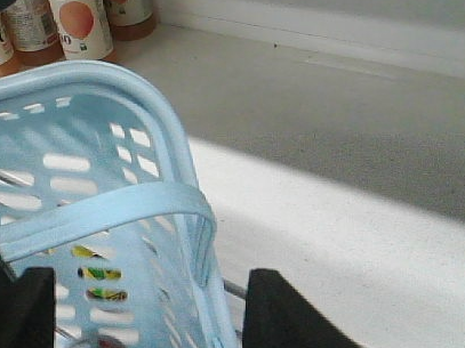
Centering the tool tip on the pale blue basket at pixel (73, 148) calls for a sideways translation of 3.9 cm left.
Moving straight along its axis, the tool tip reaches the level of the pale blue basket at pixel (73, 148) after 16.8 cm.
